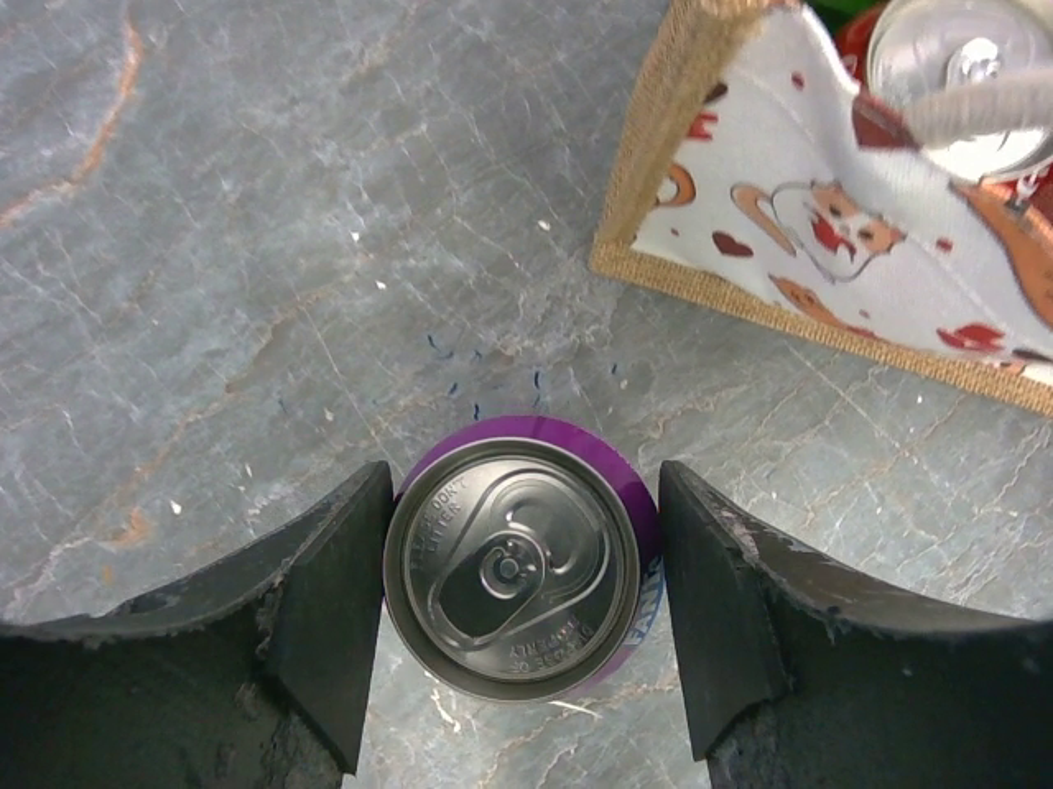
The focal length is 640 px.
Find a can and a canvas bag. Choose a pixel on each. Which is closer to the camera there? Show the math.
Can: pixel (524, 584), depth ≈ 13.2 cm
Canvas bag: pixel (751, 132), depth ≈ 15.8 cm
Comparison: 13.2 < 15.8
Closer to the camera: can
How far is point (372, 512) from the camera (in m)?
0.127
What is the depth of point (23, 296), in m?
0.271
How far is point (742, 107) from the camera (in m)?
0.150
